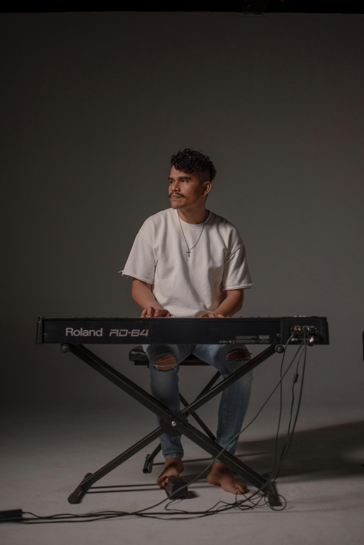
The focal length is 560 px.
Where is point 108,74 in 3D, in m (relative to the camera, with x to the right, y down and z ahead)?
(-0.54, -1.45, 4.11)

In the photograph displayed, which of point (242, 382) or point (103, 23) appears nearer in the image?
point (242, 382)

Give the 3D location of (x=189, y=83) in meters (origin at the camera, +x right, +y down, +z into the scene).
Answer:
(0.06, -1.39, 4.11)

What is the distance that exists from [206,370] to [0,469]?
2001 millimetres

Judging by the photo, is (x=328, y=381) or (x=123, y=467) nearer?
(x=123, y=467)

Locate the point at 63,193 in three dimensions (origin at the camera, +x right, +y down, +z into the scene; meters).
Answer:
(-0.86, -0.58, 4.05)

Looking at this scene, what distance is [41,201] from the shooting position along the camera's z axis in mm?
4051

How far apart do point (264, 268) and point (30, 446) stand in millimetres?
2077

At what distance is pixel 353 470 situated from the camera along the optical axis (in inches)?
90.9

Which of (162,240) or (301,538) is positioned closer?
(301,538)

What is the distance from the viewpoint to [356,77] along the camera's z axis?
417 cm

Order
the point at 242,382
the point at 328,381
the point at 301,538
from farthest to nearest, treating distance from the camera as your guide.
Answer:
the point at 328,381 > the point at 242,382 > the point at 301,538

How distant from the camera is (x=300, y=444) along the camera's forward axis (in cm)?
277

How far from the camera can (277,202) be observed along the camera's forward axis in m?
4.06

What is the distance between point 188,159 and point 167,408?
1025 millimetres

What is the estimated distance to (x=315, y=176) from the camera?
4.09m

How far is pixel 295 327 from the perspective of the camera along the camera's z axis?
182 cm

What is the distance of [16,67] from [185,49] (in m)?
1.25

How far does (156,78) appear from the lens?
412cm

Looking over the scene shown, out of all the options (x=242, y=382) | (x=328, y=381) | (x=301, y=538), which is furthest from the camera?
(x=328, y=381)

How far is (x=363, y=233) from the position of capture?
4.07 m

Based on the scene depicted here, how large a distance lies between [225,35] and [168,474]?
3.26 metres

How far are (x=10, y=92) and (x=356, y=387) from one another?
130 inches
